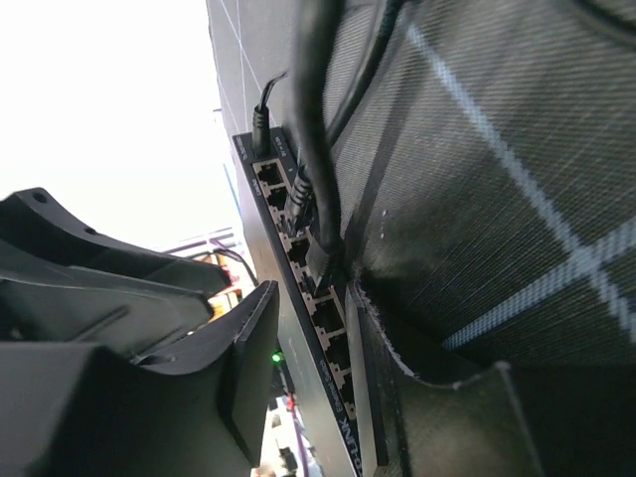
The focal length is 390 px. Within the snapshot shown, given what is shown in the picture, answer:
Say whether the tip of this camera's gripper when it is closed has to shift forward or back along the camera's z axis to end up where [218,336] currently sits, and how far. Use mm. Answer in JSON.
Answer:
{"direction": "back", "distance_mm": 63}

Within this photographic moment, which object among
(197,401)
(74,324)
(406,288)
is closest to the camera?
(197,401)

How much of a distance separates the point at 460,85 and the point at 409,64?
1.6 centimetres

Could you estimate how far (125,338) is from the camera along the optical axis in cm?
17.6

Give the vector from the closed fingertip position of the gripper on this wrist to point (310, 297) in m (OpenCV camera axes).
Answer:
(-0.001, 0.004, -0.005)

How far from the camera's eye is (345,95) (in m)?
0.11

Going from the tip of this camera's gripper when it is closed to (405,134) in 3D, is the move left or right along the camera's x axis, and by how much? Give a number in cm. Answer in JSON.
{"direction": "right", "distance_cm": 2.2}

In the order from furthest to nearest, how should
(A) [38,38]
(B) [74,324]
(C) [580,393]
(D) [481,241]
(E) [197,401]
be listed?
(A) [38,38]
(B) [74,324]
(D) [481,241]
(E) [197,401]
(C) [580,393]

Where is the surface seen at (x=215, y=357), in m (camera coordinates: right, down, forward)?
(-0.019, 0.021, 0.070)

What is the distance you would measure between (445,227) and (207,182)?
0.58 m

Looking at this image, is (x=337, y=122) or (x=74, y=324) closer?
(x=337, y=122)

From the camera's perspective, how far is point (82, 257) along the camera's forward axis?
0.20 metres

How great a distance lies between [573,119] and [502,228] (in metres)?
0.02

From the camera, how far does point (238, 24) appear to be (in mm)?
222

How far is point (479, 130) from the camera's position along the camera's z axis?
6.5 centimetres

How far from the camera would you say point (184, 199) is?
634 millimetres

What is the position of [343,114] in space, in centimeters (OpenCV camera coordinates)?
(0.7, -3.6, 11.3)

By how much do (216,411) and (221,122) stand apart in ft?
1.56

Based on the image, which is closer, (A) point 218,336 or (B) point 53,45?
(A) point 218,336

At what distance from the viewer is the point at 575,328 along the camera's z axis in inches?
2.26

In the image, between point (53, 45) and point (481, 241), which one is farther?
point (53, 45)

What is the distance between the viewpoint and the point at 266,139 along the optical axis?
0.17 m

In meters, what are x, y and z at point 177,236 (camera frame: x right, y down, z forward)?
(-0.264, -0.004, 0.721)

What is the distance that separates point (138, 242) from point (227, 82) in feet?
1.56

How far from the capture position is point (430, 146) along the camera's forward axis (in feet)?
0.26

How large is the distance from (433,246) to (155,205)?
1.997 ft

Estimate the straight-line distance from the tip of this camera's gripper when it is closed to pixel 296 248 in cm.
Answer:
1.6
